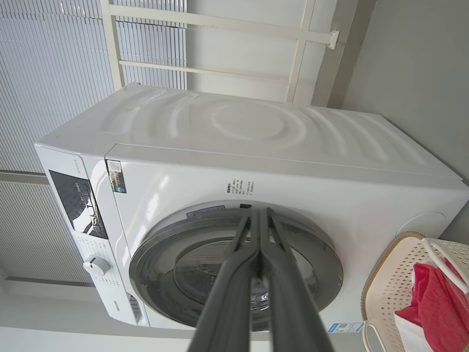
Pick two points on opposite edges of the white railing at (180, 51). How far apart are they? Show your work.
Real size ≈ 83.5 cm
Edges: (107, 51), (304, 51)
Size in the image = 304 - 107 = 197 px
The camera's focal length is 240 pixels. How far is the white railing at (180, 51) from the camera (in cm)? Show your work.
Distance = focal length × real size / size in the image = 240 × 83.5 / 197 = 101.7 cm
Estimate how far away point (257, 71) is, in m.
1.160
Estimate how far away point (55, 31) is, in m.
1.053
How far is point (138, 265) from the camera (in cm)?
46.7
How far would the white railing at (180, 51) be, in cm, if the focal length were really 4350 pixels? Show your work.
Distance = focal length × real size / size in the image = 4350 × 83.5 / 197 = 1843.8 cm
